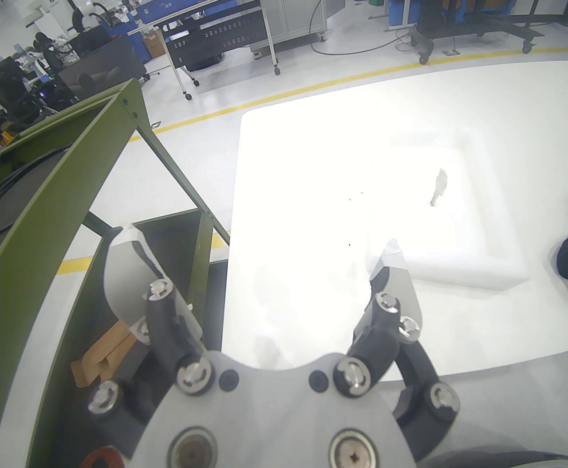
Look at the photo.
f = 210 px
Comparing pixel (337, 196) and pixel (185, 259), the more distant object is pixel (185, 259).
Looking at pixel (70, 196) and pixel (392, 50), the one further back is pixel (392, 50).
The segment joining pixel (337, 196) and pixel (185, 259) has a length of 43.3 centimeters.
Pixel (129, 194) has a depth from the camera of 175.5 centimeters.
